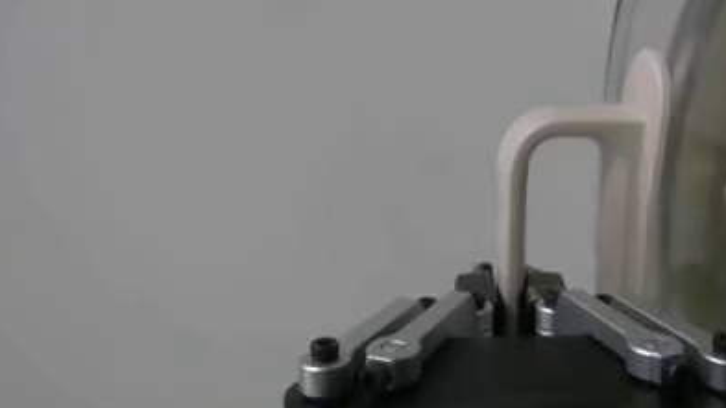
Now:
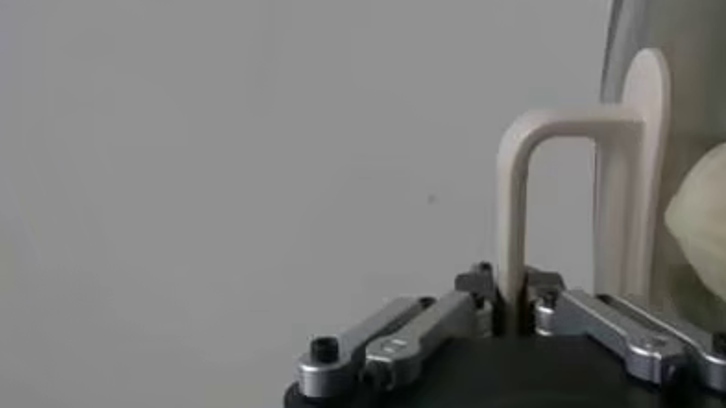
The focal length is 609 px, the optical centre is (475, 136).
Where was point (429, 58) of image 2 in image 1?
[460, 17]
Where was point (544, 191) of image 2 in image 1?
[554, 165]
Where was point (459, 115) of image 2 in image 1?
[481, 79]
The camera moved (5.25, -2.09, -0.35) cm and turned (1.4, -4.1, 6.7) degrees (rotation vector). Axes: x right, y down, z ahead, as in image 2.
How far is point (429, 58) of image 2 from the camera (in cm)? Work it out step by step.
In image 1: (460, 17)
Lens distortion: small
With the camera's turn undone = (460, 17) rotated by (-1.4, 4.1, -6.7) degrees = (491, 32)
Shift in x = 491 - 429 = 62 px
Pixels from centre = 491 - 475 = 16 px
Depth = (focal length · move right - pixels from centre · move ahead) / shift = (609 · 5.25 - 16 · (-0.35)) / 62 = (3197.25 - (-5.6)) / 62 = 3202.85 / 62 = 51.7 cm
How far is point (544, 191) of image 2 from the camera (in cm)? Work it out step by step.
In image 1: (554, 165)
Lens distortion: small
With the camera's turn undone = (554, 165) rotated by (-1.4, 4.1, -6.7) degrees = (603, 168)
Shift in x = 603 - 544 = 59 px
Pixels from centre = 603 - 475 = 128 px
Depth = (focal length · move right - pixels from centre · move ahead) / shift = (609 · 5.25 - 128 · (-0.35)) / 59 = (3197.25 - (-44.8)) / 59 = 3242.05 / 59 = 55.0 cm
